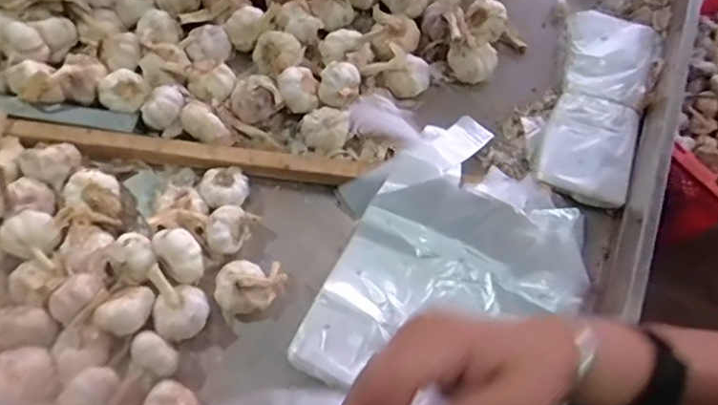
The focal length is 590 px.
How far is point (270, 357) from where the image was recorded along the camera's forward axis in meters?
0.558

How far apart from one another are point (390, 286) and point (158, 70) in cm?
35.3

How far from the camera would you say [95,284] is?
21.64 inches

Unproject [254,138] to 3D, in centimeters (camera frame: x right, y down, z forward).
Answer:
(-11.6, -7.2, 65.0)

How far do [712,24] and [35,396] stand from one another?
1.482 meters

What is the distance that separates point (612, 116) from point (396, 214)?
263 millimetres

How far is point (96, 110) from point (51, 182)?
9.2cm

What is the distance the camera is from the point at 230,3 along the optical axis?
2.261 feet

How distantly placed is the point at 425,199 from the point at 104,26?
1.385 feet

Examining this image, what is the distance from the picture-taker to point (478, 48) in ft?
2.197

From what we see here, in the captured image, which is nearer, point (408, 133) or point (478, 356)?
point (478, 356)

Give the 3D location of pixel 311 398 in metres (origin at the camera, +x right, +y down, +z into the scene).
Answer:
(-0.029, 0.122, 0.360)

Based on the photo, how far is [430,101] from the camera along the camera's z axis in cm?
68.4

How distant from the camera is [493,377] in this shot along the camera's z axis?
0.267 meters

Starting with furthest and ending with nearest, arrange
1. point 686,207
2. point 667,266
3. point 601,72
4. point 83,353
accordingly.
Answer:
point 667,266 → point 686,207 → point 601,72 → point 83,353

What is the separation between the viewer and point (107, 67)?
65.9cm

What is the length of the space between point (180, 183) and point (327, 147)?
16.5cm

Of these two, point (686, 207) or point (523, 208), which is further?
point (686, 207)

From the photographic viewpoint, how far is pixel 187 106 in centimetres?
63.0

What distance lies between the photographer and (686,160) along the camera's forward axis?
1.219 m

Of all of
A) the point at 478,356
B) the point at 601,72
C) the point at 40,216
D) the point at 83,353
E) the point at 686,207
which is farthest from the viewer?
the point at 686,207

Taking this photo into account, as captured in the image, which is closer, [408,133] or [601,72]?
[408,133]

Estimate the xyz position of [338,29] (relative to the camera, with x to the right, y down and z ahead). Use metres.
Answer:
(-0.025, -0.206, 0.704)
